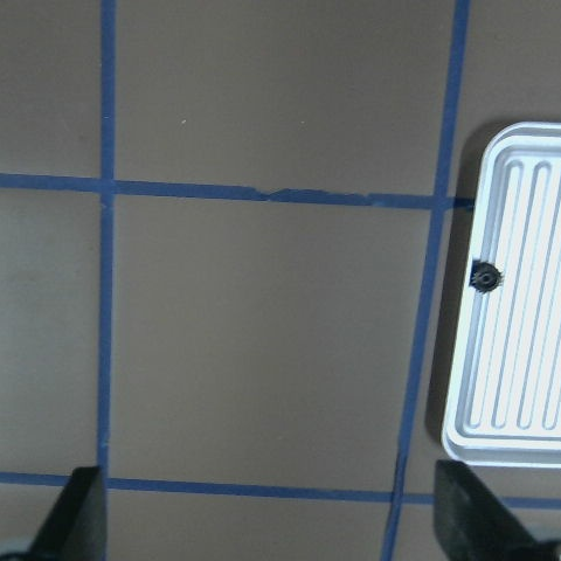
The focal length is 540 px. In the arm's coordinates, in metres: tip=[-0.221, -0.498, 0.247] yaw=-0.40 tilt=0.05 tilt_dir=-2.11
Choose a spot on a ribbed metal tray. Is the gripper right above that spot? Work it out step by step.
Ribbed metal tray: pixel (523, 382)
Going straight down, the gripper lands at: (244, 302)
Gap right in the image ≈ 0.217 m
Gap up in the image ≈ -0.068 m
Image right, in the arm's axes = (cos(yaw), sin(yaw)) = (cos(-0.40), sin(-0.40)) = (0.921, -0.389)
Image up, in the arm's axes = (-sin(yaw), cos(yaw)) = (0.389, 0.921)
Move = gap right × image right + gap up × image up = 0.217 × (0.921, -0.389) + (-0.068) × (0.389, 0.921) = (0.173, -0.147) m
Target = tip + move = (-0.221, -0.498) + (0.173, -0.147) = (-0.048, -0.645) m
Distance to move = √(0.173² + (-0.147)²) = 0.227 m
Lined up (within 0.02 m)? 0.227 ≥ 0.02, so no
